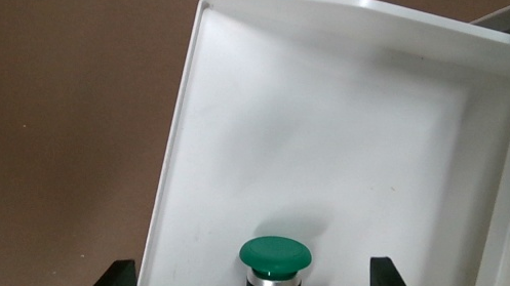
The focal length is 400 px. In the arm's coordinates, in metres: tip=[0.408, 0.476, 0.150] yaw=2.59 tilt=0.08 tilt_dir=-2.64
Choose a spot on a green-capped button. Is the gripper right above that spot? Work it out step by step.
Green-capped button: at (275, 257)
Going straight down, the gripper lands at: (255, 219)
Error right in the image: about 0.010 m
Error up in the image: about -0.011 m
Image right, in the arm's axes = (cos(yaw), sin(yaw)) = (cos(2.59), sin(2.59)) = (-0.852, 0.524)
Image up, in the arm's axes = (-sin(yaw), cos(yaw)) = (-0.524, -0.852)
Move = error right * image right + error up * image up = 0.010 * (-0.852, 0.524) + (-0.011) * (-0.524, -0.852) = (-0.003, 0.015) m
Target = tip + move = (0.408, 0.476) + (-0.003, 0.015) = (0.405, 0.491) m
Length of the move = sqrt((-0.003)^2 + 0.015^2) = 0.015 m
Lined up (within 0.02 m)? 0.015 < 0.02, so yes
